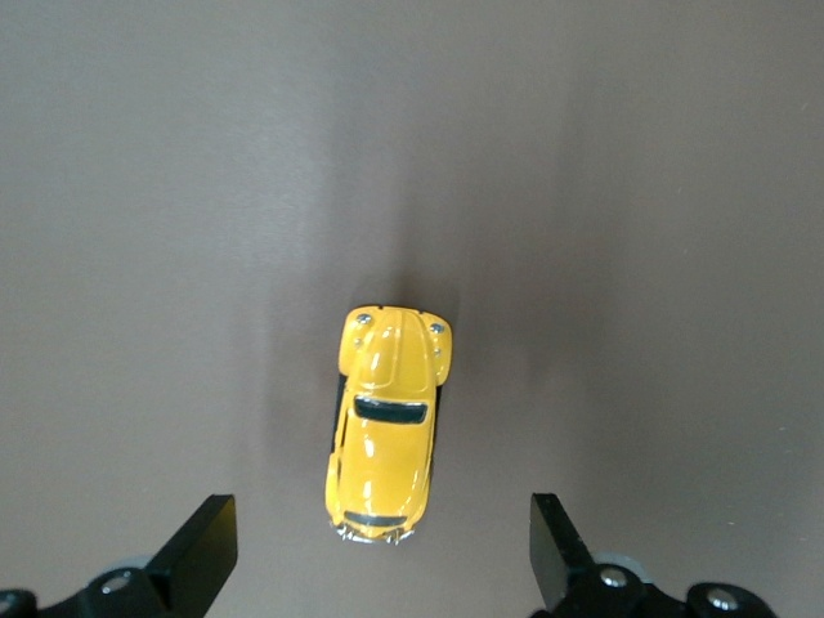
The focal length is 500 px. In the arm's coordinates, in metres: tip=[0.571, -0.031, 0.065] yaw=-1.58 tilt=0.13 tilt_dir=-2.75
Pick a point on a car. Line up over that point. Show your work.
Car: at (384, 422)
Going straight down, the gripper lands at: (385, 451)
Error right in the image ≈ 0.000 m
Error up in the image ≈ 0.012 m
Image right, in the arm's axes = (cos(yaw), sin(yaw)) = (cos(-1.58), sin(-1.58)) = (-0.009, -1.000)
Image up, in the arm's axes = (-sin(yaw), cos(yaw)) = (1.000, -0.009)
Move = error right × image right + error up × image up = 0.000 × (-0.009, -1.000) + 0.012 × (1.000, -0.009) = (0.012, 0.000) m
Target = tip + move = (0.571, -0.031) + (0.012, 0.000) = (0.583, -0.031) m
Length of the move = √(0.012² + 0.000²) = 0.012 m
Lined up before the move (within 0.02 m)? 0.012 < 0.02, so yes
